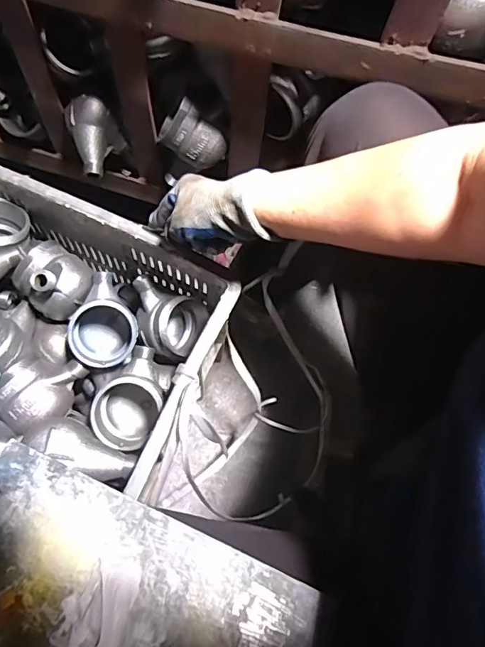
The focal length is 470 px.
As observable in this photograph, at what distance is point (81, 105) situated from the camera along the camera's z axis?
58.6 centimetres

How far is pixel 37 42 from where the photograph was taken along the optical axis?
0.525m

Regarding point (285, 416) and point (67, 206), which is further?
point (285, 416)

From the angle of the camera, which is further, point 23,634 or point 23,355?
point 23,355

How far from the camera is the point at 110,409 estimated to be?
1.898 feet

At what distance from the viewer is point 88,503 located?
30.5 cm

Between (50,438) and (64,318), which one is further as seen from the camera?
(64,318)

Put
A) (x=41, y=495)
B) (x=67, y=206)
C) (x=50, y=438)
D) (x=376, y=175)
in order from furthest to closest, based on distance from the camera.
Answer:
1. (x=67, y=206)
2. (x=50, y=438)
3. (x=376, y=175)
4. (x=41, y=495)

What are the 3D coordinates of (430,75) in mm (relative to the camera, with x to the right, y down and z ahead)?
(165, -219, 422)

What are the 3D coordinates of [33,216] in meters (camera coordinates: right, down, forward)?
(-0.275, -0.141, 0.603)

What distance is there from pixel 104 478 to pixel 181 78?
50.2 centimetres

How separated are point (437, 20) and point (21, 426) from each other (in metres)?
0.566

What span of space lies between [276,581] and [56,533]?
142 millimetres

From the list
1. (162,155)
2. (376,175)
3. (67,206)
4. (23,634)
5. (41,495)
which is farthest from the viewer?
(162,155)

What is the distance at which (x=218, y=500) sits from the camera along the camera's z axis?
0.707 m

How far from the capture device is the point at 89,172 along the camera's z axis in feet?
1.968

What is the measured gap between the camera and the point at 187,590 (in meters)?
0.291

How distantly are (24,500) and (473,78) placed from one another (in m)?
0.485

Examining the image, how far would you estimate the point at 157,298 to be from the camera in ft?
1.974

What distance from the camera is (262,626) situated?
0.952ft

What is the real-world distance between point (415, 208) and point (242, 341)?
465 millimetres

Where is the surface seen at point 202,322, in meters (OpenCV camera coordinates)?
(-0.053, -0.001, 0.619)

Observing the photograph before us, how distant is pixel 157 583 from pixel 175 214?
31.1cm
